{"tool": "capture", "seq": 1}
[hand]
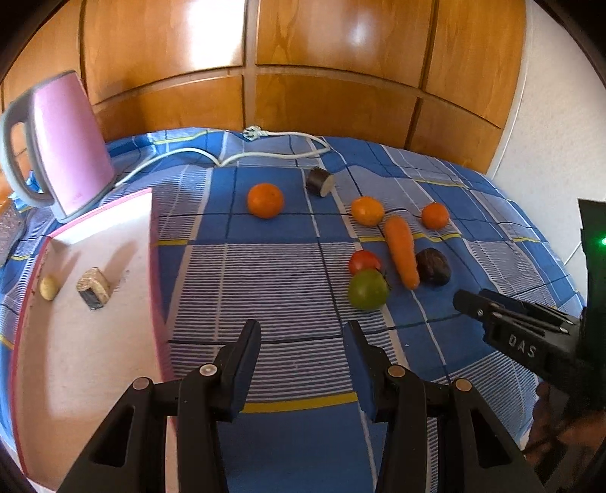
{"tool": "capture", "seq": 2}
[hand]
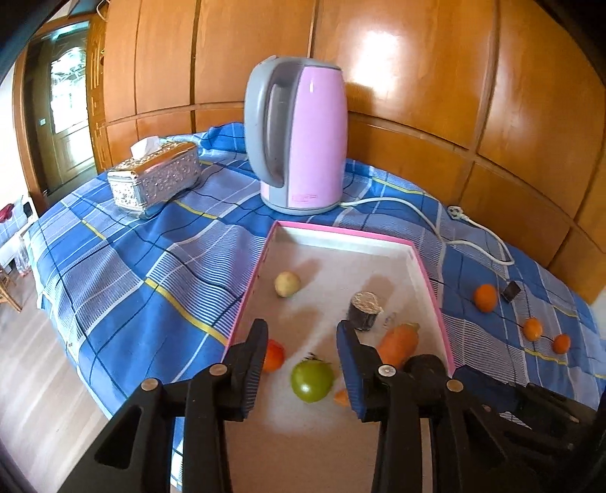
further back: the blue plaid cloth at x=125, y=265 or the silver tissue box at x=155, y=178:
silver tissue box
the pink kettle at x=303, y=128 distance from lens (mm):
274
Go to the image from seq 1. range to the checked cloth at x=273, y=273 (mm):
203
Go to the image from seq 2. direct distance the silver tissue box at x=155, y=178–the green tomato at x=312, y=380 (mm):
392
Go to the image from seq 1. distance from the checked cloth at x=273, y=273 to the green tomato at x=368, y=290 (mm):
83
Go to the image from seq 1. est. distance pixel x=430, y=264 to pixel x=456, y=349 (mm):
86
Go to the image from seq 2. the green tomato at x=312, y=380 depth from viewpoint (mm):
151
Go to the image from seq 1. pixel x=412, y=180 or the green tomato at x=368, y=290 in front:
green tomato at x=368, y=290
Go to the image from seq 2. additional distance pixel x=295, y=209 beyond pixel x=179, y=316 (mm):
150
